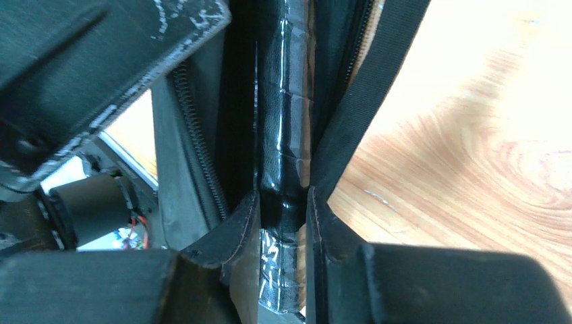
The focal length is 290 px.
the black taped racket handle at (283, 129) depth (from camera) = 125 mm
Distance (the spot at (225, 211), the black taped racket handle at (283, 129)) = 52 mm
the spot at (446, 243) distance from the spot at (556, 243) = 39 mm
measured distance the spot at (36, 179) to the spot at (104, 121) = 25 mm
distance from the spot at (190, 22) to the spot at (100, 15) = 25 mm
